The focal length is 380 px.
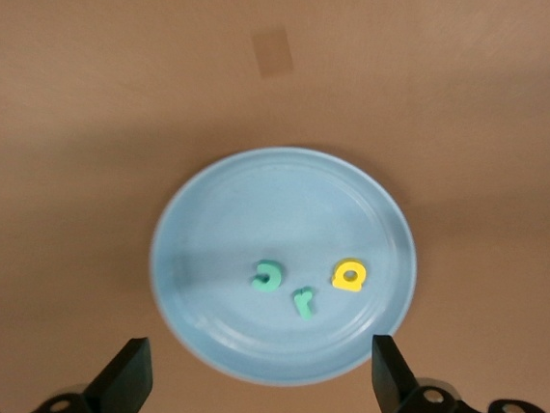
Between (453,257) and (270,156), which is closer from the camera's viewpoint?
(270,156)

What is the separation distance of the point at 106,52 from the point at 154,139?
0.066m

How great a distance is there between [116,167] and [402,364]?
0.242 m

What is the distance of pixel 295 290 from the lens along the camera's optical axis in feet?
1.008

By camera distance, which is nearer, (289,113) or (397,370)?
(397,370)

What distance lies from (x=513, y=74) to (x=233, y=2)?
0.198 metres

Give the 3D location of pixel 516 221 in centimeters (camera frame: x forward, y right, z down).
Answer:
(28.4, 18.9, 1.2)

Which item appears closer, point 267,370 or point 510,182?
point 510,182

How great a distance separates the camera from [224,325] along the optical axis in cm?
31.5

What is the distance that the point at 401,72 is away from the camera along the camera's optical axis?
0.837ft

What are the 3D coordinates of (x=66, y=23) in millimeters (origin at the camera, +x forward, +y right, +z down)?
(254, -141, -124)

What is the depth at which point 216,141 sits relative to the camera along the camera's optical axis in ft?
0.903

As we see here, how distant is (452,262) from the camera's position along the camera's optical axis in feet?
0.975

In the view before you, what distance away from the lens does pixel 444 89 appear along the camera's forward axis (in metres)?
0.257

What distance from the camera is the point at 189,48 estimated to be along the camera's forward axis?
25.6cm

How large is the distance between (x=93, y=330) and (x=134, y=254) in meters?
0.086

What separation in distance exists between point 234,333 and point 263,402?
3.35 inches

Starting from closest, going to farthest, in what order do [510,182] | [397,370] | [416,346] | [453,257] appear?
[397,370] → [510,182] → [453,257] → [416,346]

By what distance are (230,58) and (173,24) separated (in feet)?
0.142

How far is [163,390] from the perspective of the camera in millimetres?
347

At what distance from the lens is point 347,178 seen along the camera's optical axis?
26.9 cm

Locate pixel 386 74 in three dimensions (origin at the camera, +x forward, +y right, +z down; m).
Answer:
(0.256, 0.078, -0.092)

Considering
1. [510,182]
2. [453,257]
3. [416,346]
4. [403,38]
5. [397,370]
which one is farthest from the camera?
[416,346]
